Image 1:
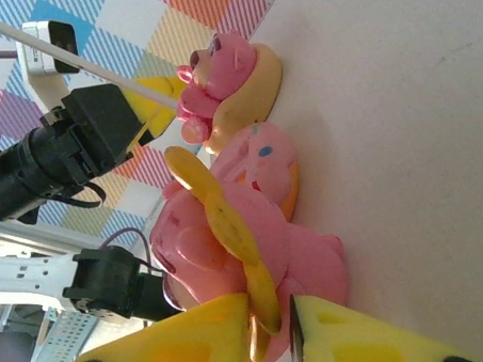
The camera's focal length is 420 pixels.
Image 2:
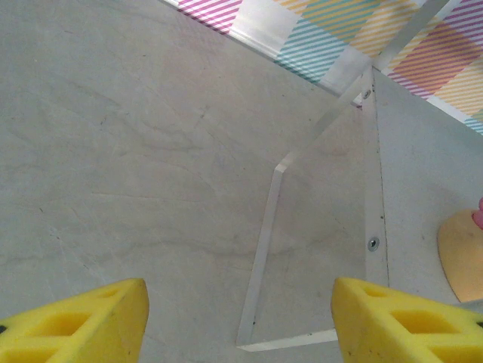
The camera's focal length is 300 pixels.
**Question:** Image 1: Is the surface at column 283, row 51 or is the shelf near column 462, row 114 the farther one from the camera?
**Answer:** surface at column 283, row 51

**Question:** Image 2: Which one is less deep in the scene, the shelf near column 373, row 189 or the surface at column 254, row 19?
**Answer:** shelf near column 373, row 189

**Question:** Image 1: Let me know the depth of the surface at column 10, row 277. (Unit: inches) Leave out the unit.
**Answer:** 21.4

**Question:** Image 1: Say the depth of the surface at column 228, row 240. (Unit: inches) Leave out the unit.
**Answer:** 3.6

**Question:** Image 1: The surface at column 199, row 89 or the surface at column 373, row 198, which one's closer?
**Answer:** surface at column 373, row 198

